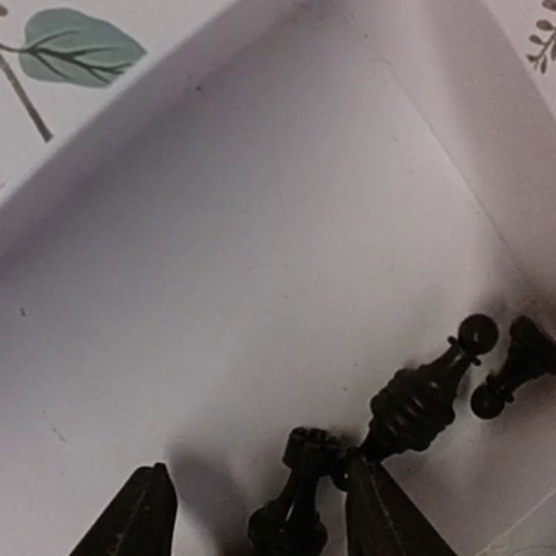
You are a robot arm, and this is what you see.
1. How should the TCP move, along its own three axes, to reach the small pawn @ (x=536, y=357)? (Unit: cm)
right 5.9 cm, up 2.3 cm, forward 1.0 cm
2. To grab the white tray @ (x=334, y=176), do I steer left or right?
right
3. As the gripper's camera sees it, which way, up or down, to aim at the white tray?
up
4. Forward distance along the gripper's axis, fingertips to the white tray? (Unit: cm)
2.6 cm
